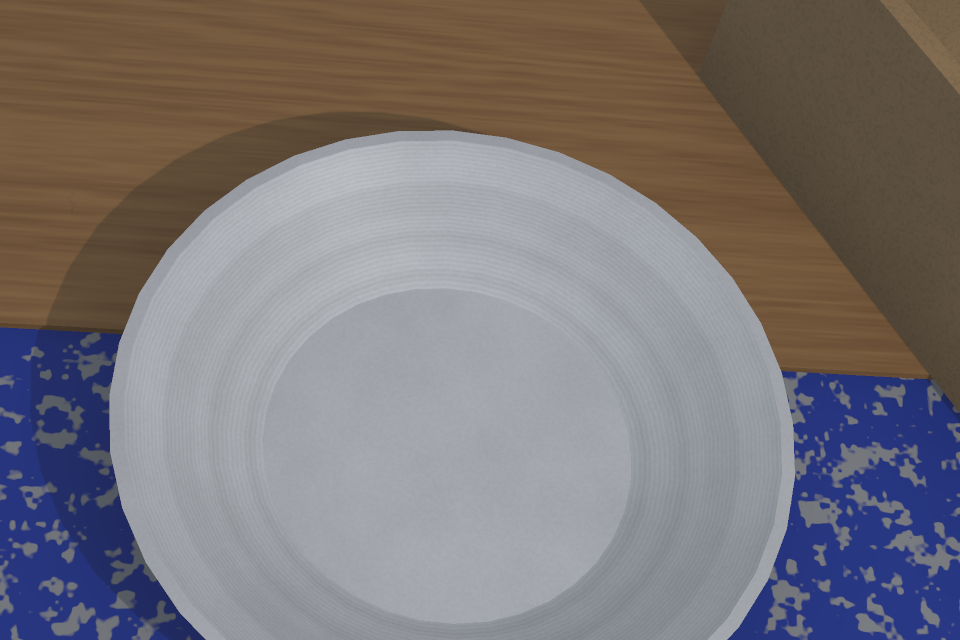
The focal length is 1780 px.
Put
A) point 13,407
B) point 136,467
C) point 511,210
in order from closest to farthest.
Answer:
point 136,467, point 13,407, point 511,210

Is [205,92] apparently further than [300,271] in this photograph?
Yes

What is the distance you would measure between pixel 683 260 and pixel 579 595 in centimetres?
8.6

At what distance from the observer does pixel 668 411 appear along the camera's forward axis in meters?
0.417

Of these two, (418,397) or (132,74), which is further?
(132,74)

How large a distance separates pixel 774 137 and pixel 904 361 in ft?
0.221

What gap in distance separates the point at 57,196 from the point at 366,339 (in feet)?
0.278

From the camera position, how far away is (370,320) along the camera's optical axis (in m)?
0.424

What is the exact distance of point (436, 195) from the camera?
43.1 centimetres

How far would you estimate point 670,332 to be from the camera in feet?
1.388

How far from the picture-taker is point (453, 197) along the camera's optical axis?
43.2 cm

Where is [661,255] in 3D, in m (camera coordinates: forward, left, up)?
(0.427, -0.044, 0.015)

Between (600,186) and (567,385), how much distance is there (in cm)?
4.9

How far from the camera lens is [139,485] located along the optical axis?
14.76 inches

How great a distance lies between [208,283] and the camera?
407 mm

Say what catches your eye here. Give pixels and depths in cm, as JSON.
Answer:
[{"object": "plate", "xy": [449, 406], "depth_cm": 41.5}]

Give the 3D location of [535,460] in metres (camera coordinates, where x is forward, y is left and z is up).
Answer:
(0.411, -0.013, -0.033)

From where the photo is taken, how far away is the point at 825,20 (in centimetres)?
42.3
